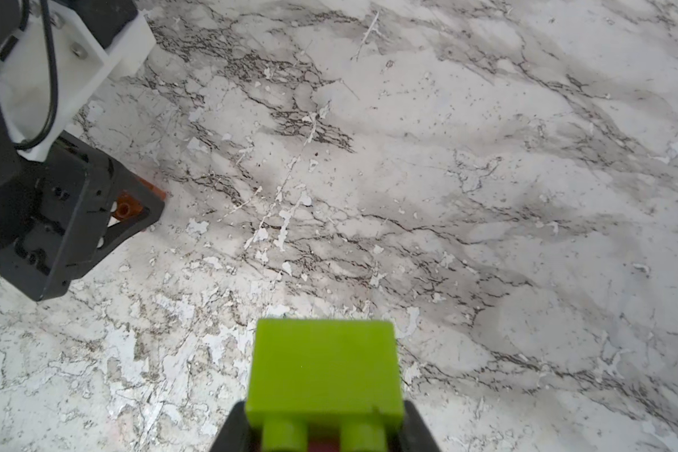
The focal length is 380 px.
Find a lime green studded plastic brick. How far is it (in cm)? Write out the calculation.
Position in the image: (323, 373)
Endpoints: (248, 389), (401, 392)
Size in the image = sqrt((401 - 248)^2 + (392 - 389)^2) = 153 px
Actual size ≈ 3.1 cm
Distance = focal length * actual size / size in the image = 380 * 3.1 / 153 = 7.7 cm
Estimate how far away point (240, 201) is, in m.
0.283
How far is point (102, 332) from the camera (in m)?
0.266
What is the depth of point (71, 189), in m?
0.174
